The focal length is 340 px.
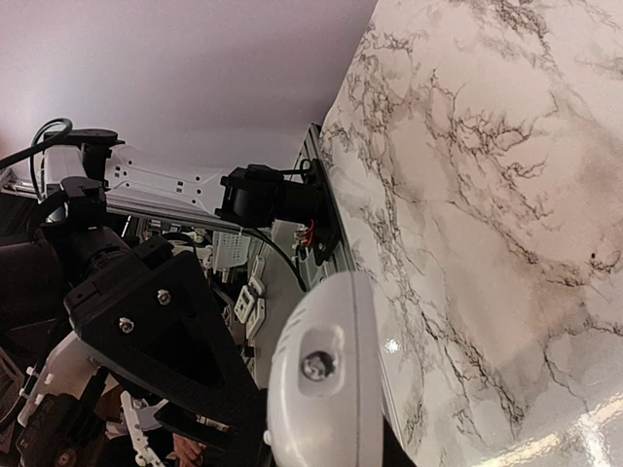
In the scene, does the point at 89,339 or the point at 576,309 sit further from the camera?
the point at 576,309

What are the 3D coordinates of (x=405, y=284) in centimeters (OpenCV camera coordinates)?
(9.1, 4.8, 29.1)

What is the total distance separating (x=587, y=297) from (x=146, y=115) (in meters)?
0.70

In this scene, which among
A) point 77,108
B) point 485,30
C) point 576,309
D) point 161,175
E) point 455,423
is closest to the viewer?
point 576,309

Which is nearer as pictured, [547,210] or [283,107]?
[547,210]

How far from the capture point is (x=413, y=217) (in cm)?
29.6

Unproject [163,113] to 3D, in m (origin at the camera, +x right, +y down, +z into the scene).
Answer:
(-0.276, -0.231, 0.592)

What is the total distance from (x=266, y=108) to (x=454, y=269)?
1.635ft

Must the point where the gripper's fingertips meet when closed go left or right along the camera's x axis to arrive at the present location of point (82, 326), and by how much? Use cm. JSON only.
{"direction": "left", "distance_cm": 9.2}

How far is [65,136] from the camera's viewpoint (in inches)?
14.79

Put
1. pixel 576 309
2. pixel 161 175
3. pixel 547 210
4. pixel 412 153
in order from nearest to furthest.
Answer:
pixel 576 309 < pixel 547 210 < pixel 412 153 < pixel 161 175

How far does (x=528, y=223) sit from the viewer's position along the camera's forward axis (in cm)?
17.5

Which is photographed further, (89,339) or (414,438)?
(414,438)

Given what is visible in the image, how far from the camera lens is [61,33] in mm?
430

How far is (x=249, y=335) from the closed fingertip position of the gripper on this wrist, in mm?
748

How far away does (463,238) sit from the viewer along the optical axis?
23.0cm

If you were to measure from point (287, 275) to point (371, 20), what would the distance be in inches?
18.68

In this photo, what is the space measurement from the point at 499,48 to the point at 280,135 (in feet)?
1.64

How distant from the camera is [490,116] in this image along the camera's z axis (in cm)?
21.5

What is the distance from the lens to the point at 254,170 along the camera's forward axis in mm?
449

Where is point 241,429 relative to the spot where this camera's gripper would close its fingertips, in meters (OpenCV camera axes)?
(-0.017, -0.004, -0.025)

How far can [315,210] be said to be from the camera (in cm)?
49.7

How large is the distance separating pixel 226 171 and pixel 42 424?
0.38 meters

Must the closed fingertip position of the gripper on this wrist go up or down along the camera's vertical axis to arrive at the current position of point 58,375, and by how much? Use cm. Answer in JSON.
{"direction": "down", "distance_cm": 2.3}

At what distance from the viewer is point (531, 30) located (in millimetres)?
174

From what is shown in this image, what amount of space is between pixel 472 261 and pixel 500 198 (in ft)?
0.16

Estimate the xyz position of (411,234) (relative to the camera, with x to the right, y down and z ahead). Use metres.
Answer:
(0.098, 0.004, 0.295)
